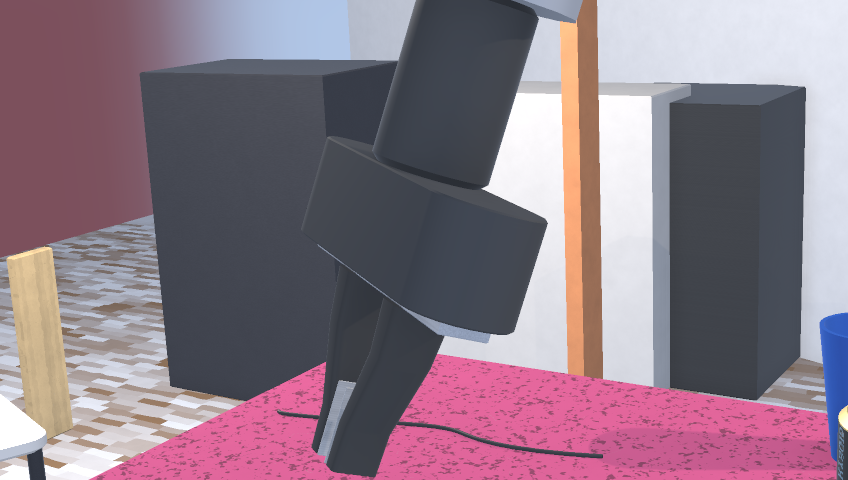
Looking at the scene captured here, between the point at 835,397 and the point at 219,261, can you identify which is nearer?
the point at 835,397

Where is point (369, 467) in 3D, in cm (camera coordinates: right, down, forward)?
(-2.3, 9.7, 53.8)

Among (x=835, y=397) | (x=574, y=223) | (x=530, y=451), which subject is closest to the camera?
(x=835, y=397)

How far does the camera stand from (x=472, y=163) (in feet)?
1.675

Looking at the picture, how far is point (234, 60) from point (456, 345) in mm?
1116

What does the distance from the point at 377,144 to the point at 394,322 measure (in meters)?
0.075

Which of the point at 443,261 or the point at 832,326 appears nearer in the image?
the point at 443,261

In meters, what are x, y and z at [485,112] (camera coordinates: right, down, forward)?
(0.025, -0.051, 0.507)

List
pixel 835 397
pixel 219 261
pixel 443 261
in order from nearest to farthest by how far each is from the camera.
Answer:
pixel 443 261 → pixel 835 397 → pixel 219 261

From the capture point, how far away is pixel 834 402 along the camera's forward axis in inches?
33.24

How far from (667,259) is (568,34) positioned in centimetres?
98.5

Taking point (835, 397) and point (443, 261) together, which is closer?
point (443, 261)

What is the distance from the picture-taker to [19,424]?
2.328 metres

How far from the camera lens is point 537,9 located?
51.1cm

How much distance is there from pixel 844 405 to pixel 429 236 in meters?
0.474

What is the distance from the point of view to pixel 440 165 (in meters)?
0.506

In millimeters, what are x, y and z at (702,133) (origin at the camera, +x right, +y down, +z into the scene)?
(759, -290, 3441)

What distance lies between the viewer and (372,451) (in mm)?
536

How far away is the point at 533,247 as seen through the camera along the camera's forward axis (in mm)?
475

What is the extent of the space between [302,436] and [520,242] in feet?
1.698

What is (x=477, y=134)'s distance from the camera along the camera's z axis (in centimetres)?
50.8

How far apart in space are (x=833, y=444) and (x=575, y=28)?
2.025 metres

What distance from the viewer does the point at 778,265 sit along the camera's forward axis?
3.593 metres
